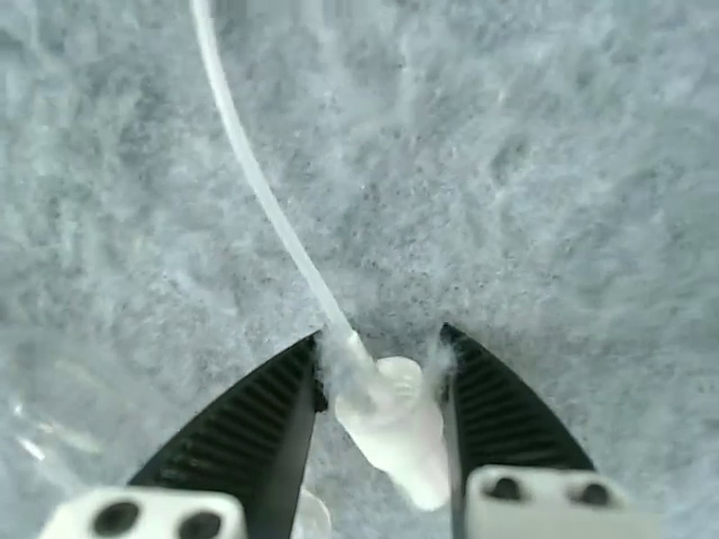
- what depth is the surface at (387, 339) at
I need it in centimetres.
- ~13 centimetres
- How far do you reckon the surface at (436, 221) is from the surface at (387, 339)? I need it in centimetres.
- ~3 centimetres
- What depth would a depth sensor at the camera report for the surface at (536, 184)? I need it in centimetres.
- ~11 centimetres
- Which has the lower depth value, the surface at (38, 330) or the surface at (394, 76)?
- the surface at (394, 76)
